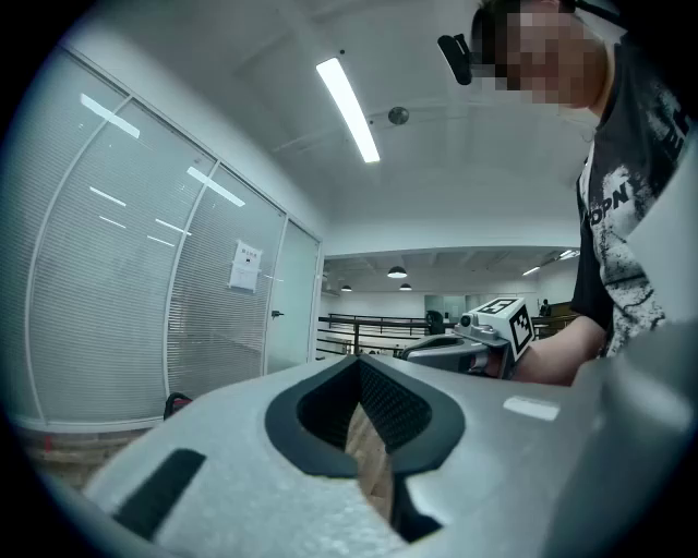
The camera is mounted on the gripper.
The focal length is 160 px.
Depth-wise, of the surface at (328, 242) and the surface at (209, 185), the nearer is the surface at (209, 185).
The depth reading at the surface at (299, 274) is 2.41 m.
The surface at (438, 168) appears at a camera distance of 2.54 m.
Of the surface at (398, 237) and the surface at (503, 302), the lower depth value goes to the surface at (503, 302).
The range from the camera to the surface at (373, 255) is 2.93 m.
